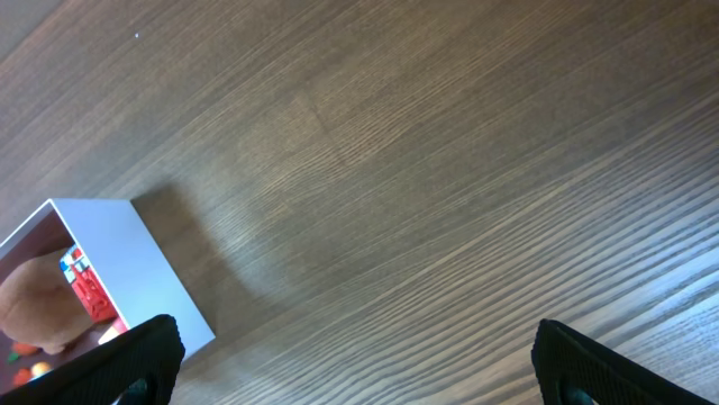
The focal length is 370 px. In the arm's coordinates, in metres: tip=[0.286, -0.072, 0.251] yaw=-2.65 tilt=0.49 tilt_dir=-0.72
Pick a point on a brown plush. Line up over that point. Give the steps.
Brown plush: pixel (46, 320)
Going straight down, the gripper lands at: (408, 245)
Offset right in the image ≈ -0.352 m
Offset up in the image ≈ -0.076 m
Image right, in the arm's axes = (cos(yaw), sin(yaw)) = (cos(-2.65), sin(-2.65)) = (-0.882, -0.472)
Image up, in the arm's axes = (-sin(yaw), cos(yaw)) = (0.472, -0.882)
Move = offset right × image right + offset up × image up = -0.352 × (-0.882, -0.472) + (-0.076) × (0.472, -0.882) = (0.275, 0.233) m
New position = tip + move = (0.286, -0.072) + (0.275, 0.233) = (0.561, 0.161) m
Distance to move = √(0.275² + 0.233²) = 0.360 m
Lined up before moving (within 0.02 m)? 0.360 ≥ 0.02, so no
